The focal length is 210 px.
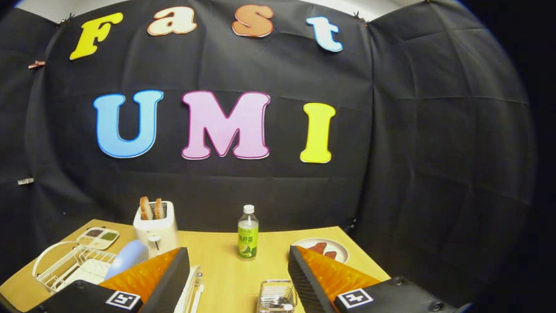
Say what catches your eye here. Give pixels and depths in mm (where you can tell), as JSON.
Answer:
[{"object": "light blue plate", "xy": [128, 258]}, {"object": "green bottle", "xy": [248, 234], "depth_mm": 541}, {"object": "white wire dish rack", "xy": [71, 265]}, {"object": "small divided dish", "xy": [99, 238], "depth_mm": 475}, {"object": "small wire basket", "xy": [275, 302]}, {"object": "white toaster", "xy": [155, 227], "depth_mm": 449}]

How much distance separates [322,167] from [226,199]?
1.482 feet

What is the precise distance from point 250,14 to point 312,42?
1.100 feet

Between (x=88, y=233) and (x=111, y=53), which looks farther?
(x=111, y=53)

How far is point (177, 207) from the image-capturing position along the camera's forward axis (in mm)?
741

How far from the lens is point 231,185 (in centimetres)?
80.1

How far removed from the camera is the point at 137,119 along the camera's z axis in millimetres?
655

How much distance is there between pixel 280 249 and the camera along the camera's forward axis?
2.128 feet

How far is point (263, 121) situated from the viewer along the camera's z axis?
2.678 feet

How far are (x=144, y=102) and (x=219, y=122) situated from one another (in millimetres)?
326

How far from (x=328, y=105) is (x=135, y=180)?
0.92 meters

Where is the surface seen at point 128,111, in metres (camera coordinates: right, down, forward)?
(-0.576, -0.215, 0.640)

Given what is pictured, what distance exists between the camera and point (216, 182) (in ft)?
2.56

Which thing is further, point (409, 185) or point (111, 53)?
point (409, 185)

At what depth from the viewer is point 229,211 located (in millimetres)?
809

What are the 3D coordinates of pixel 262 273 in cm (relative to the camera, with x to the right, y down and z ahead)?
(-3.0, 38.7, 50.3)

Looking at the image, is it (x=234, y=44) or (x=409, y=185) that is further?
(x=409, y=185)

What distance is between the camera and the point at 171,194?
2.387ft
